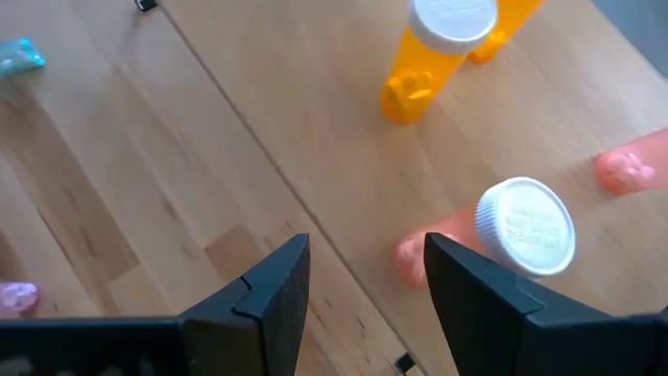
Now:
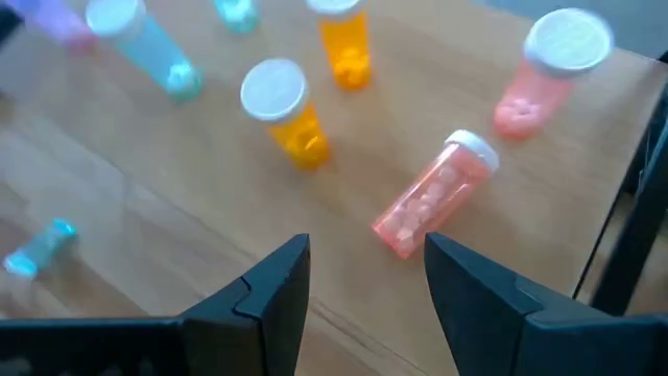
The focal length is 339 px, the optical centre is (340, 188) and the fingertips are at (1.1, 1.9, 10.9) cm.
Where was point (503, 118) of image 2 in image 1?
[613, 164]
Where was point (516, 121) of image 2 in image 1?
[624, 173]
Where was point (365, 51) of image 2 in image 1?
[509, 35]
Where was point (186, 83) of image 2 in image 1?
out of view
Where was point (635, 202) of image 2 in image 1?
out of view
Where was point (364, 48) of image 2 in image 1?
[511, 32]
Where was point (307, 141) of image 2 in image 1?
[413, 90]
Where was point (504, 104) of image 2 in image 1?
[620, 152]
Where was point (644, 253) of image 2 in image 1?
out of view
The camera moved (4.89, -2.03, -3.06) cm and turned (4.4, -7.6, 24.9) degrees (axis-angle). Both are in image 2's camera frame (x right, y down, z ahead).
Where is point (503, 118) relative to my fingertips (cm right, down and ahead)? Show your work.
In image 1: (613, 164)
Lens distortion: small
Corrected for the turn = (613, 164) rotated by (-4.4, 7.6, -24.9) degrees = (654, 53)
Parallax in x = 654 - 503 = 151 px
Pixels from centre = 654 - 340 = 314 px
Depth = (focal length · move right - pixels from centre · move ahead) / parallax = (339 · 4.89 - 314 · (-3.06)) / 151 = (1657.71 - (-960.84)) / 151 = 2618.55 / 151 = 17.3 cm
Right of the camera = (x - centre x) · depth / focal length = (503 - 340) · 17.3 / 339 = 8.3 cm
Down from the camera = (y - centre y) · depth / focal length = (118 - 188) · 17.3 / 339 = -3.6 cm
From the fingertips = (right, down, depth) - fingertips = (8.3, -3.6, 17.3) - (1.1, 1.9, 10.9) = (7.2, -5.5, 6.4) cm
Between the fingers? no
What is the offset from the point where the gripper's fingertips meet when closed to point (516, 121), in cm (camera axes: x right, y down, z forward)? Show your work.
In image 1: (624, 173)
Lens distortion: small
Corrected for the turn = (624, 173) rotated by (-4.4, 7.6, -24.9) degrees = (671, 56)
Parallax in x = 671 - 516 = 155 px
Pixels from centre = 671 - 340 = 331 px
Depth = (focal length · move right - pixels from centre · move ahead) / parallax = (339 · 4.89 - 331 · (-3.06)) / 155 = (1657.71 - (-1012.86)) / 155 = 2670.57 / 155 = 17.2 cm
Right of the camera = (x - centre x) · depth / focal length = (516 - 340) · 17.2 / 339 = 8.9 cm
Down from the camera = (y - centre y) · depth / focal length = (121 - 188) · 17.2 / 339 = -3.4 cm
From the fingertips = (right, down, depth) - fingertips = (8.9, -3.4, 17.2) - (1.1, 1.9, 10.9) = (7.8, -5.3, 6.3) cm
Between the fingers? no
